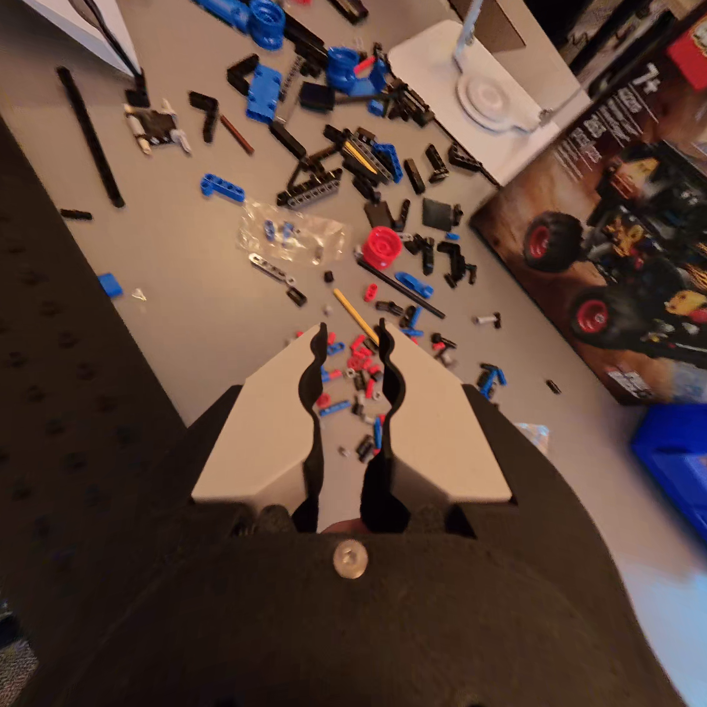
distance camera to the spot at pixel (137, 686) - 4 centimetres.
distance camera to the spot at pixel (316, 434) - 8 centimetres.
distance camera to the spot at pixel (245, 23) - 28 centimetres.
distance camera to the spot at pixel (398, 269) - 27 centimetres.
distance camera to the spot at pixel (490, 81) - 36 centimetres.
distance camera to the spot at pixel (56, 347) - 17 centimetres.
